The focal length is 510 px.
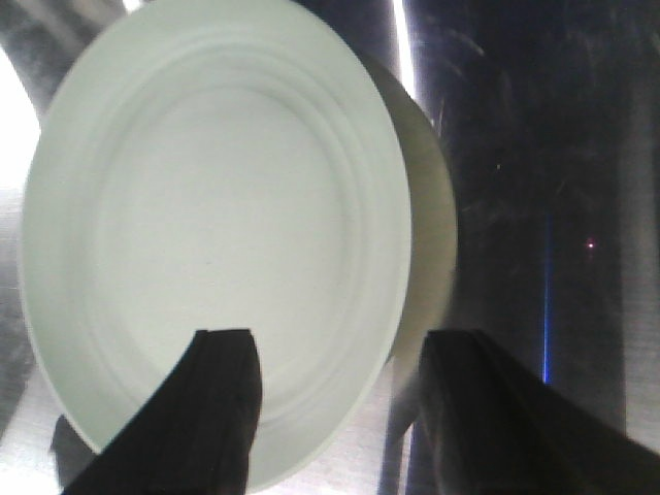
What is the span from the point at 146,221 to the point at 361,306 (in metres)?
0.132

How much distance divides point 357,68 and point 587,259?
10.8 cm

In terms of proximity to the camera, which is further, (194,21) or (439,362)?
(194,21)

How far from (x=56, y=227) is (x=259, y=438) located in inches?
6.59

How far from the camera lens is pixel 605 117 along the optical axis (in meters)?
0.181

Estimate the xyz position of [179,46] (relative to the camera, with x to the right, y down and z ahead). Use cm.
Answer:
(-7.2, -8.8, 24.5)

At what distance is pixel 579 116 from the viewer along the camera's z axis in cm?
18.5

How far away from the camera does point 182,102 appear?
0.261 m

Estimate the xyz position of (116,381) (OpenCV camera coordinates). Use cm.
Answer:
(-11.0, 7.7, 26.5)

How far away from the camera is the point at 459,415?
81 mm

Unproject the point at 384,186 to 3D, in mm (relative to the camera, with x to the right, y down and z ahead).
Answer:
(21, -17, 195)

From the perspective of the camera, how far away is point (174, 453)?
72mm

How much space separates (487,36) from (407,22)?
3.4cm

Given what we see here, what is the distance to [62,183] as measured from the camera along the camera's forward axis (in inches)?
11.01

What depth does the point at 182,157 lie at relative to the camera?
0.261 metres

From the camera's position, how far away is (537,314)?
190mm

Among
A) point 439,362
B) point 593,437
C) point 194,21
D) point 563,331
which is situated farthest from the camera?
point 194,21

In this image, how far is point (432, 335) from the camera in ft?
0.335

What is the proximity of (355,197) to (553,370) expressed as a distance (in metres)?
0.098

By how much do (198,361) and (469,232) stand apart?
136mm

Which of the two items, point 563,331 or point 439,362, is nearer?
point 439,362

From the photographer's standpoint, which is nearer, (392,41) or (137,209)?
(392,41)

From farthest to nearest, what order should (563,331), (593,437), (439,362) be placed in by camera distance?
(563,331) > (439,362) > (593,437)
